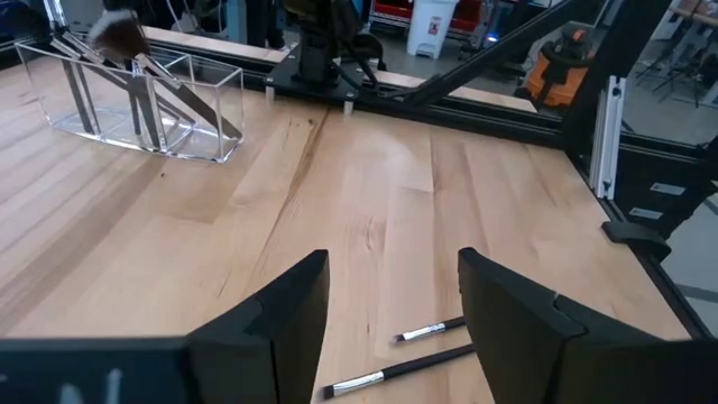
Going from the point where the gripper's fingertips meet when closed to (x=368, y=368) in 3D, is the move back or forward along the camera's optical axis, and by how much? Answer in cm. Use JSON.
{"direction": "forward", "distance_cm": 10.9}

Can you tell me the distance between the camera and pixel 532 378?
68 mm

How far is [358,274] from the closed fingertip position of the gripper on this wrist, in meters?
0.170

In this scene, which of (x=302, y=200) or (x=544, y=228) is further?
(x=544, y=228)

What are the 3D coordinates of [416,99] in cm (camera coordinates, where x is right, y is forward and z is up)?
(7.4, 49.3, 14.4)

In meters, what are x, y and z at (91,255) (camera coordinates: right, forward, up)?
(-0.188, 0.250, -0.035)

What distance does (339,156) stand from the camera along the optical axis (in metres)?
0.403

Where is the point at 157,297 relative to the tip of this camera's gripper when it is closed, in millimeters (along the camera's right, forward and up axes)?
(-142, 123, -41)

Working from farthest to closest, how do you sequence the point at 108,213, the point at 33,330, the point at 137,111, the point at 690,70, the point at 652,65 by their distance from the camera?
the point at 652,65 > the point at 690,70 > the point at 137,111 > the point at 108,213 > the point at 33,330

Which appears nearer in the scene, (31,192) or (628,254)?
(31,192)

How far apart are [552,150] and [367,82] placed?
0.278 m

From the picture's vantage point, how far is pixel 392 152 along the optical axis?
0.429 metres

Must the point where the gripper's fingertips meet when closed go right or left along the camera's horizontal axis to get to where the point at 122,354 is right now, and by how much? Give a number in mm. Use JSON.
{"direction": "left", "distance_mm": 33}

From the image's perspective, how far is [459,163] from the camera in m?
0.435

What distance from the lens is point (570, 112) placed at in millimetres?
484

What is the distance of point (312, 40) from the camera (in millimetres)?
459

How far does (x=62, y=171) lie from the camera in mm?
313

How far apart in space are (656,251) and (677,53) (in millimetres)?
5038

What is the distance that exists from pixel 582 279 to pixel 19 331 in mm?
397

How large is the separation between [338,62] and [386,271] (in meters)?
0.339

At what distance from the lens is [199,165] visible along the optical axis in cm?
35.0

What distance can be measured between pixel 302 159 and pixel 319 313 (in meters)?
0.309

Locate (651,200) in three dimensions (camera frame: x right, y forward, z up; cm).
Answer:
(42.0, 52.2, 0.7)

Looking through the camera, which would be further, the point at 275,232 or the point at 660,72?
the point at 660,72

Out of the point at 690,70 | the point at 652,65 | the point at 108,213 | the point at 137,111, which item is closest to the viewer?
the point at 108,213

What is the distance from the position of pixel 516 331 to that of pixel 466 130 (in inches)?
18.39

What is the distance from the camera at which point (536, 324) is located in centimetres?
6.6
